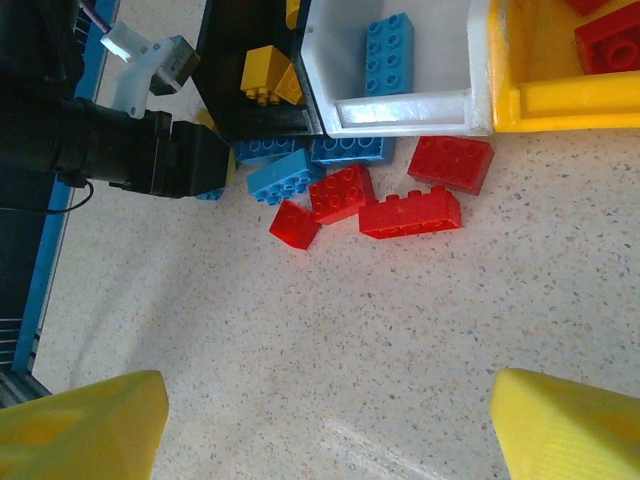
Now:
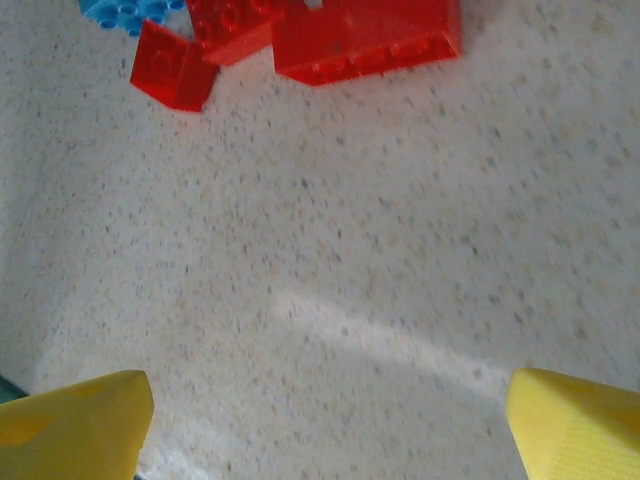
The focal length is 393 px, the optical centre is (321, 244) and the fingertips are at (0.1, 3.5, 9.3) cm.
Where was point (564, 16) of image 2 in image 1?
[513, 212]
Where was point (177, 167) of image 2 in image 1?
[285, 282]
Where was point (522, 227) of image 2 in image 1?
[503, 325]
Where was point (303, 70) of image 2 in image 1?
[373, 231]
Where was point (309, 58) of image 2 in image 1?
[378, 225]
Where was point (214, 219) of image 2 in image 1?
[306, 317]
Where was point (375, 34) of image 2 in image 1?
[413, 216]
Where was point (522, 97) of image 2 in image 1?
[496, 250]
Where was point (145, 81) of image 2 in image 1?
[278, 231]
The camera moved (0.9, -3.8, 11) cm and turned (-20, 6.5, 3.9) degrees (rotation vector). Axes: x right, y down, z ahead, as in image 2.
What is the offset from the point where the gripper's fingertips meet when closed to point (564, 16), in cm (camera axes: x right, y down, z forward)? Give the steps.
In image 1: (513, 212)
Lens distortion: small
With the camera's turn undone = (513, 212) rotated by (20, -6.5, -3.9) degrees = (468, 56)
Disparity in x = 468 - 564 = -96 px
Pixels from centre = 468 - 321 = 147 px
Depth = (focal length * move right - pixels from centre * move ahead) / disparity = (393 * 0.9 - 147 * 11) / (-96) = (353.7 - 1617) / (-96) = -1263.3 / (-96) = 13.2 cm
Right of the camera ~ 8.3 cm
Down from the camera ~ -7.8 cm
From the fingertips = (right, down, depth) - fingertips = (8.3, -7.8, 13.2) - (0.1, 3.5, 9.3) = (8.2, -11.3, 3.9) cm
If I closed now, would that point be between the fingertips? no
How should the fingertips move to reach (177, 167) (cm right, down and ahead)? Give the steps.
In image 1: (285, 282)
Lens distortion: small
With the camera's turn undone = (285, 282) rotated by (20, -6.5, -3.9) degrees = (235, 146)
Disparity in x = 235 - 177 = 58 px
Pixels from centre = 235 - 321 = -86 px
Depth = (focal length * move right - pixels from centre * move ahead) / disparity = (393 * 0.9 - (-86) * 11) / 58 = (353.7 - (-946)) / 58 = 1299.7 / 58 = 22.4 cm
Right of the camera = (x - centre x) * depth / focal length = (177 - 321) * 22.4 / 393 = -8.2 cm
Down from the camera = (y - centre y) * depth / focal length = (167 - 244) * 22.4 / 393 = -4.4 cm
From the fingertips = (right, down, depth) - fingertips = (-8.2, -4.4, 22.4) - (0.1, 3.5, 9.3) = (-8.3, -7.9, 13.1) cm
If I closed now, would that point be between the fingertips? no
